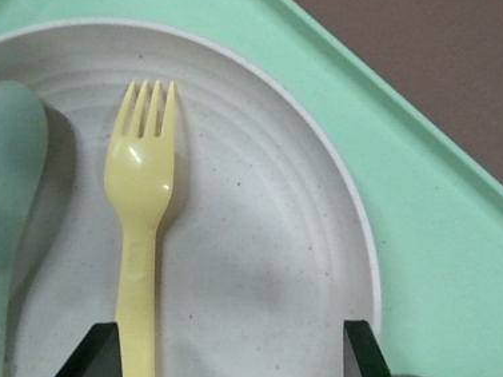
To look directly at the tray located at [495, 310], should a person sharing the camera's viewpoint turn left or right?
Right.

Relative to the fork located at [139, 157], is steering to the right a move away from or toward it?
Away from.

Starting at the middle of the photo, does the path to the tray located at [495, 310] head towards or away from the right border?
Towards.

